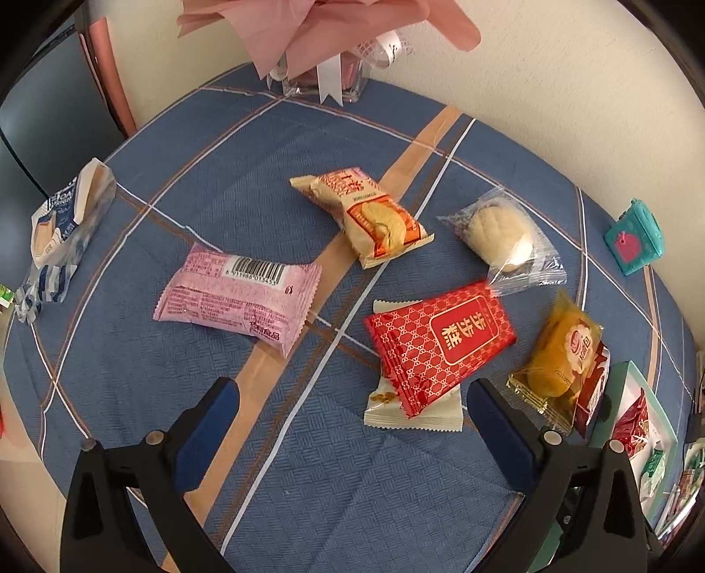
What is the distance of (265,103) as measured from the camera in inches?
10.96

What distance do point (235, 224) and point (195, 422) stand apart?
0.176 meters

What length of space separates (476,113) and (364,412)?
0.452 metres

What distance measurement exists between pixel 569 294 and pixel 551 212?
0.108 m

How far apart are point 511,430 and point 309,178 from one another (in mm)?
199

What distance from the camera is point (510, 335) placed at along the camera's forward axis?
0.579 ft

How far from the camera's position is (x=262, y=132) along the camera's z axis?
25.3 centimetres

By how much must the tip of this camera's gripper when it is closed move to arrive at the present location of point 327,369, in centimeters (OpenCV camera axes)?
(-1.6, 0.8, 4.2)

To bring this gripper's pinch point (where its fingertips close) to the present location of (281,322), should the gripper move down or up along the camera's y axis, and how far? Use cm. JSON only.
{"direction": "up", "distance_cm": 2.3}

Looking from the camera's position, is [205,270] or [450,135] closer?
[205,270]

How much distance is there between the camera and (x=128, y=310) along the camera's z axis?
0.559 feet

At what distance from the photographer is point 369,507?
0.141 metres

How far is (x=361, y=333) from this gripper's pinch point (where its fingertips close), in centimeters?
5.4

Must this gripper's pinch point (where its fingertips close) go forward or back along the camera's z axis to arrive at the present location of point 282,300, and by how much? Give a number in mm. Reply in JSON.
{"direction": "forward", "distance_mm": 25}

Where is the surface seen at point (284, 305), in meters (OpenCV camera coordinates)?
(-0.039, 0.002, 0.157)

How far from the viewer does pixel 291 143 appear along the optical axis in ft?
0.809

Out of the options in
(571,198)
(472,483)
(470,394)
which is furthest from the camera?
(571,198)

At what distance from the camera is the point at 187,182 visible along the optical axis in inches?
8.68

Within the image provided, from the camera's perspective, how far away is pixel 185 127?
25.8 cm

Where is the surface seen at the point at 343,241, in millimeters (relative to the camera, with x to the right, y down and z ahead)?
(-7, -47, 206)

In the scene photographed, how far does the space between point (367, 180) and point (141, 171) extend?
0.279 meters

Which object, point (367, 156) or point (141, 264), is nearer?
point (141, 264)

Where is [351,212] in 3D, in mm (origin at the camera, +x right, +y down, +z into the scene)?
(0, -60, 173)

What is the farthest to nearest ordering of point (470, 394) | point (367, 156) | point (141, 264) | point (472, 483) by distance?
point (367, 156), point (141, 264), point (472, 483), point (470, 394)

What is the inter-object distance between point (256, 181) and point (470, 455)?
0.288 metres

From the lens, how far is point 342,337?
0.592ft
